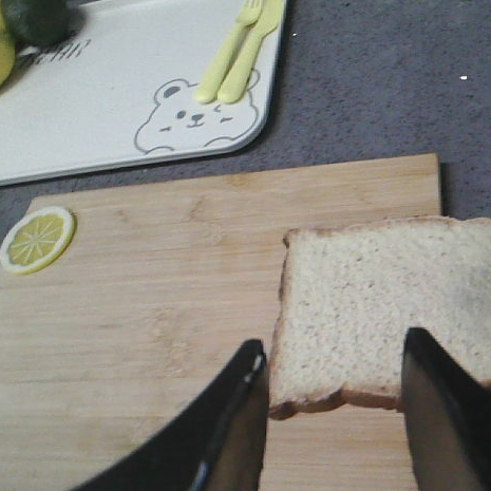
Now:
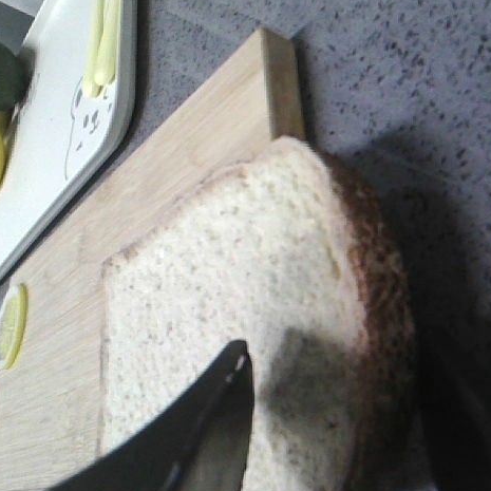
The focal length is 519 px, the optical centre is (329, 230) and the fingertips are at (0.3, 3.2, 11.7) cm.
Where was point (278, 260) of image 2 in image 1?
[477, 270]
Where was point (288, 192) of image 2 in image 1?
[486, 242]
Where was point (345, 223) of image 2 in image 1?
out of view
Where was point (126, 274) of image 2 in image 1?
[317, 243]
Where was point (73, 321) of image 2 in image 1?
[174, 258]
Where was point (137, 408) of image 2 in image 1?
[330, 321]
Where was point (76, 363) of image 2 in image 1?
[178, 290]
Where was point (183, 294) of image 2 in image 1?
[389, 268]
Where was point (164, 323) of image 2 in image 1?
[365, 280]
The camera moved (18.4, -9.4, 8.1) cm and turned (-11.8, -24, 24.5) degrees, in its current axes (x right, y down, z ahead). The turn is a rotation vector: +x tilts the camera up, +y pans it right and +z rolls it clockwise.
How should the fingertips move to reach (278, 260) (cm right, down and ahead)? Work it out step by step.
In image 1: (477, 270)
Lens distortion: small
With the camera's turn undone = (477, 270) rotated by (11.8, 24, -24.5) degrees = (741, 22)
Parallax in x = 741 - 278 = 463 px
Pixels from centre = 741 - 329 = 412 px
Depth = (focal length * move right - pixels from centre * move ahead) / parallax = (519 * 18.4 - 412 * 8.1) / 463 = (9549.6 - 3337.2) / 463 = 6212.4 / 463 = 13.4 cm
Right of the camera = (x - centre x) * depth / focal length = (278 - 329) * 13.4 / 519 = -1.3 cm
Down from the camera = (y - centre y) * depth / focal length = (260 - 230) * 13.4 / 519 = 0.8 cm
From the fingertips = (right, down, depth) - fingertips = (-1.3, 0.8, 13.4) - (0.3, 3.2, 11.7) = (-1.6, -2.4, 1.7) cm
If I closed now, would that point be between the fingertips? no
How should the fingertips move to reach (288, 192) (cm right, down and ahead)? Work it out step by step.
In image 1: (486, 242)
Lens distortion: small
With the camera's turn undone = (486, 242) rotated by (11.8, 24, -24.5) degrees = (742, -19)
Parallax in x = 742 - 288 = 454 px
Pixels from centre = 742 - 329 = 413 px
Depth = (focal length * move right - pixels from centre * move ahead) / parallax = (519 * 18.4 - 413 * 8.1) / 454 = (9549.6 - 3345.3) / 454 = 6204.3 / 454 = 13.7 cm
Right of the camera = (x - centre x) * depth / focal length = (288 - 329) * 13.7 / 519 = -1.1 cm
Down from the camera = (y - centre y) * depth / focal length = (192 - 230) * 13.7 / 519 = -1.0 cm
From the fingertips = (right, down, depth) - fingertips = (-1.1, -1.0, 13.7) - (0.3, 3.2, 11.7) = (-1.4, -4.2, 2.0) cm
If I closed now, would that point be between the fingertips? no
